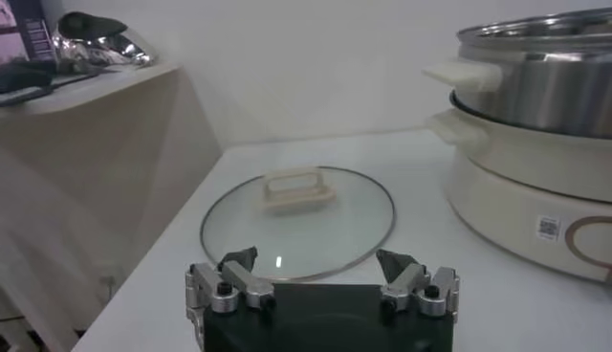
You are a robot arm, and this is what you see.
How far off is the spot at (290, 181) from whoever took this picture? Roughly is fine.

48 cm

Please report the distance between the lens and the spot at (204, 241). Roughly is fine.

43 cm

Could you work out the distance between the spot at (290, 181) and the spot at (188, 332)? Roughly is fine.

24 cm

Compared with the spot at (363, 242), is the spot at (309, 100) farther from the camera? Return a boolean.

True

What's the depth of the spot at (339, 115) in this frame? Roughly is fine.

70 cm

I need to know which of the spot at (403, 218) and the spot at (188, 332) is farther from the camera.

The spot at (403, 218)

